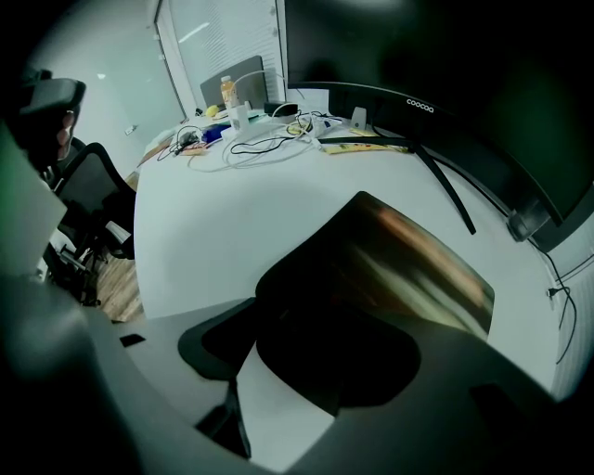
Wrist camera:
Could you estimate how far the spot at (268, 177) is from the camera? Answer in a sentence.
The range from the camera to the spot at (268, 177) is 20.6 cm.
does the camera sit more than 20 cm from the spot at (398, 217)
nope
How far is the spot at (353, 301) from where the picture was taken? Answer in a sentence.
In camera coordinates, the spot at (353, 301) has a depth of 10.5 cm.
how far is it the spot at (398, 217) to the spot at (353, 301)
Answer in a sentence.
A string stretched from the spot at (398, 217) to the spot at (353, 301) would measure 11.4 cm.
